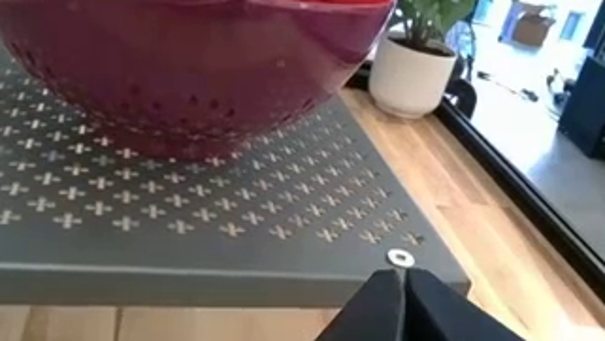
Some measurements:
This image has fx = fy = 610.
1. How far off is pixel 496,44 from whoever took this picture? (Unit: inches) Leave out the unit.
205.0
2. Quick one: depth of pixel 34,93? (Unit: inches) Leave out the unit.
9.9
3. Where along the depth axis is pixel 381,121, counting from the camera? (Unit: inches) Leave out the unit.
28.3
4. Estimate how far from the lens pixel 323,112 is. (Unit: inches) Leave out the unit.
12.1
